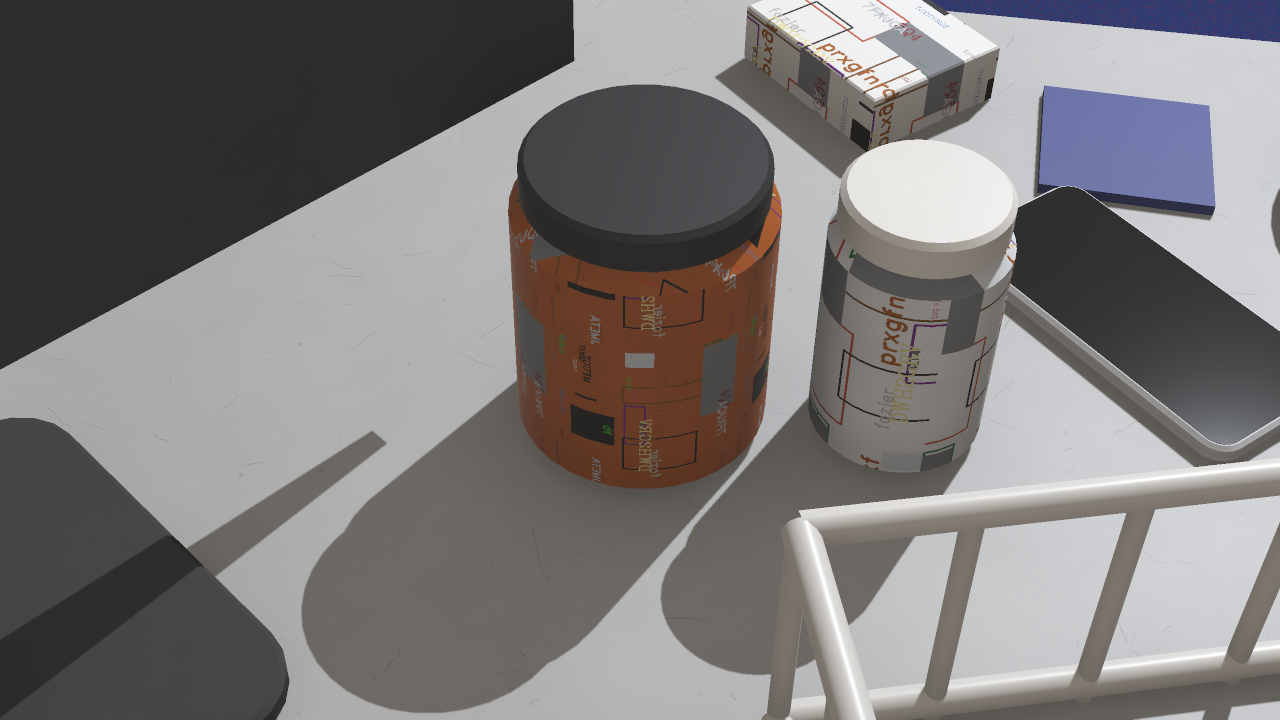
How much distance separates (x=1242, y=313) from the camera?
65.5 cm

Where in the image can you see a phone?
[1147, 323]

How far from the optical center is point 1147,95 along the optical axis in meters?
0.770

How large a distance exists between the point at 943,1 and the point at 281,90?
2000mm

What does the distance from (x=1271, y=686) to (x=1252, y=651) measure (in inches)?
0.70

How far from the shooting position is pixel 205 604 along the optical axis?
21.60 inches

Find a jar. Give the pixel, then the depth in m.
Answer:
(911, 304), 0.544 m

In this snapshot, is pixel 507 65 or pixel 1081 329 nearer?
pixel 507 65

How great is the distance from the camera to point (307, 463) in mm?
606

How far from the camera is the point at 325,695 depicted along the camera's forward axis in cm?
53.7

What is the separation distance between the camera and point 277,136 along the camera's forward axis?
514 millimetres

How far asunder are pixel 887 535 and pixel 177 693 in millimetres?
222

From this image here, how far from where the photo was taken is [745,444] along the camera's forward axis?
1.978 ft

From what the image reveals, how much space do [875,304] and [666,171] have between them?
79 mm

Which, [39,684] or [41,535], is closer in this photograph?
[39,684]

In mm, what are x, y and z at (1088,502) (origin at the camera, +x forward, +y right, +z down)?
(467, 121, 38)

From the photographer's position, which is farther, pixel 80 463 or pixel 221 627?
pixel 80 463

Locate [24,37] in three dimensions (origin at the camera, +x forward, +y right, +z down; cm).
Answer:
(43.4, -15.4, -8.1)

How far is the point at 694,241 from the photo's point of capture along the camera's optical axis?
523 mm
